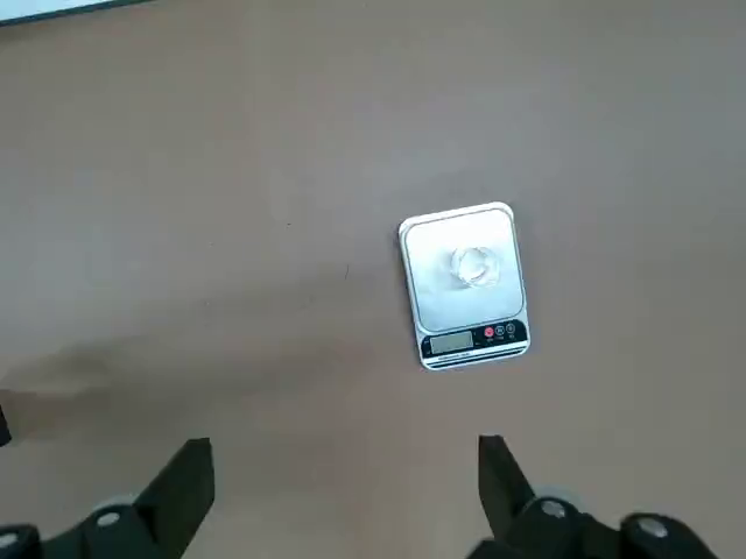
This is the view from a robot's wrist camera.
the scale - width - 142 mm
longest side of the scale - 201 mm
